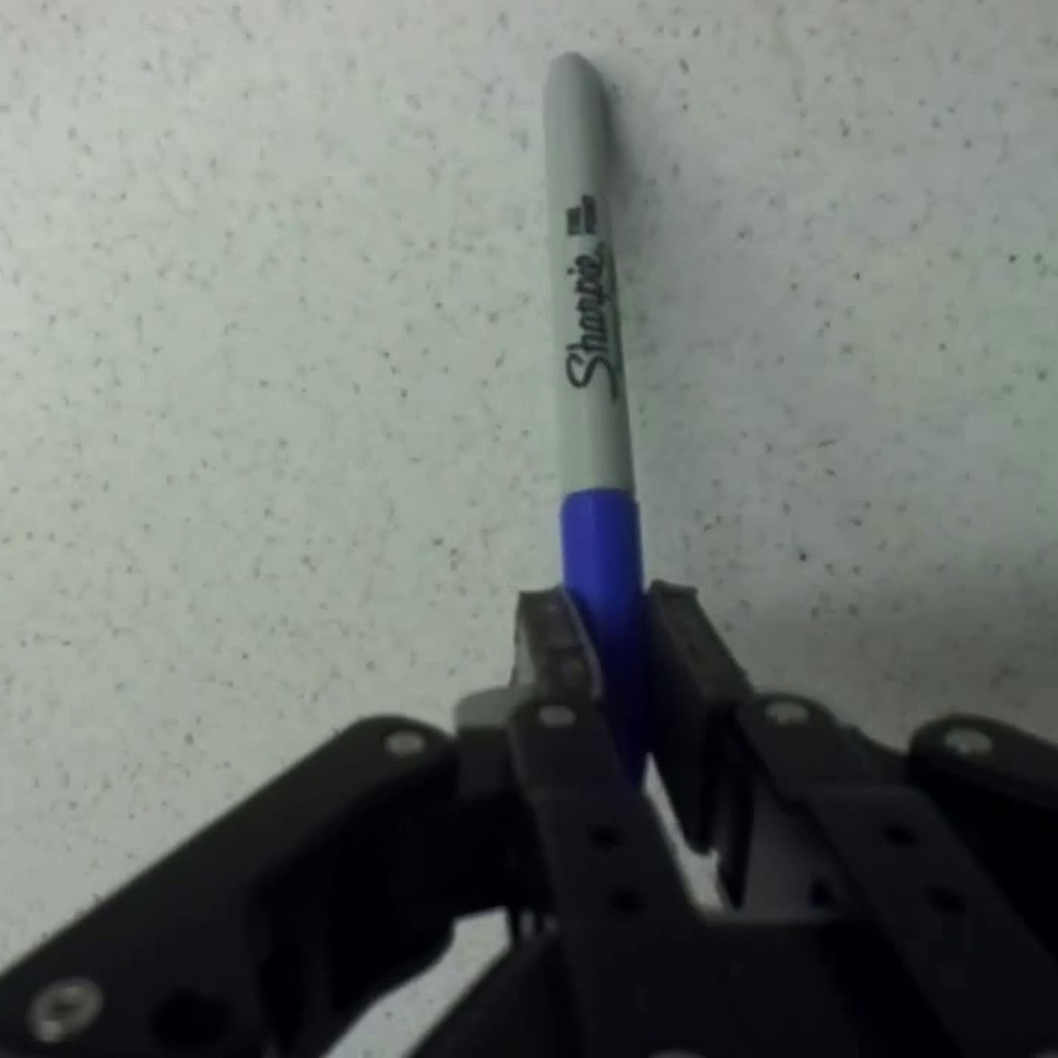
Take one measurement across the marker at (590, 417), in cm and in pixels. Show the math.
True span ~ 1.2 cm
Edges: (557, 419), (628, 415)
Span in the image = sqrt((628 - 557)**2 + (419 - 415)**2) = 71 px
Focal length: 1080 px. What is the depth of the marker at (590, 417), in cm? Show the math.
Distance = focal length * true span / span in the image = 1080 * 1.2 / 71 = 18.3 cm
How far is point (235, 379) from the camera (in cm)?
23.1
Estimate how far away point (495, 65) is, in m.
0.206
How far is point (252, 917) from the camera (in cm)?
9.4
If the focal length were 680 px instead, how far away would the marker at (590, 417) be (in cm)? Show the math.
Distance = focal length * true span / span in the image = 680 * 1.2 / 71 = 11.5 cm
